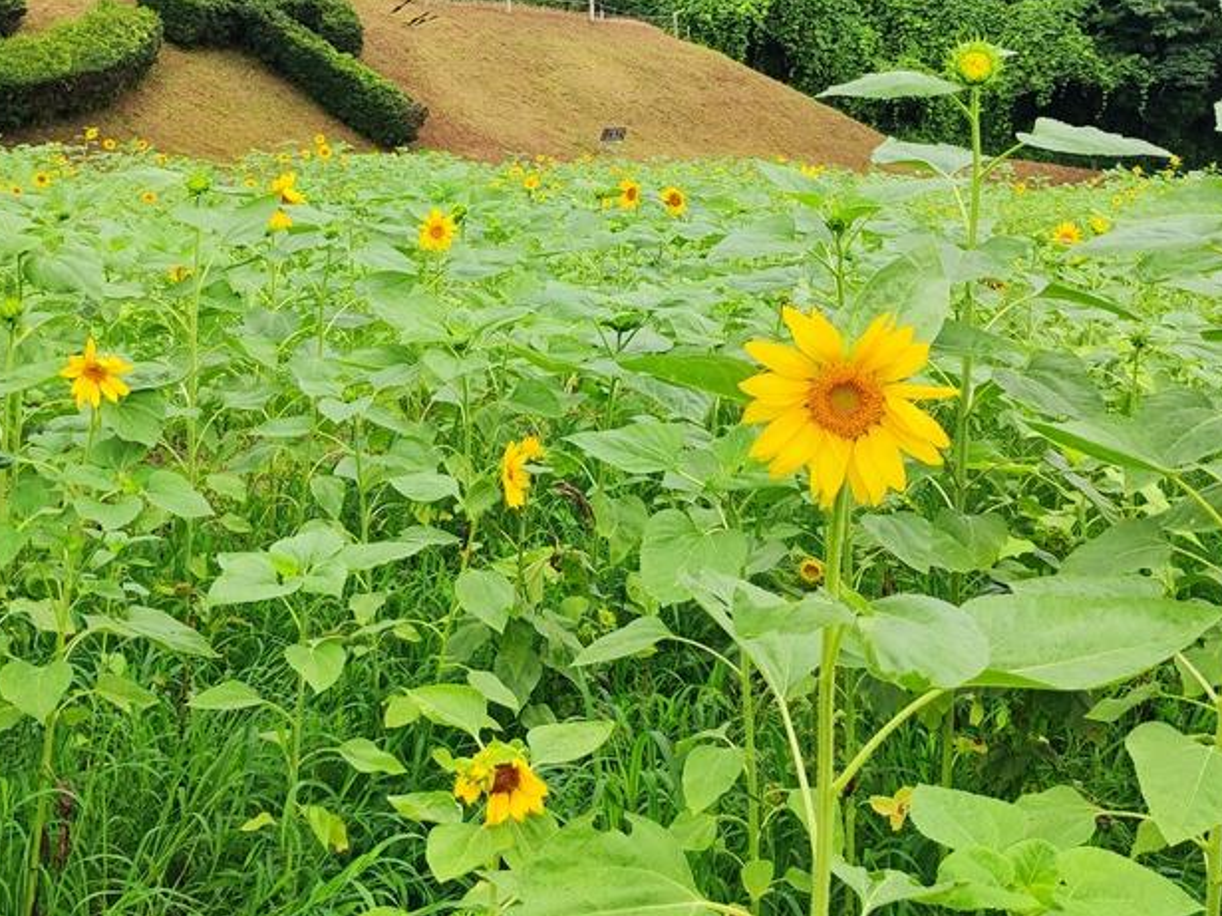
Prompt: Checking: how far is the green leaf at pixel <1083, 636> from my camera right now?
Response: Approximately 1.187 m.

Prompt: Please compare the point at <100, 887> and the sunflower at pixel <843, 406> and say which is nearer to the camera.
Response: The sunflower at pixel <843, 406>.

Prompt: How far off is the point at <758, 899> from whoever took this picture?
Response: Approximately 1.501 m.

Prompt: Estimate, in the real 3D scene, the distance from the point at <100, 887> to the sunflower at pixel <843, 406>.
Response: Approximately 0.920 m.

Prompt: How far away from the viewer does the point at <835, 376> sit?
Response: Approximately 1.171 m.

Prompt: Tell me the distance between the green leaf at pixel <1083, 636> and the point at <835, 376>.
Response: Approximately 0.271 m.

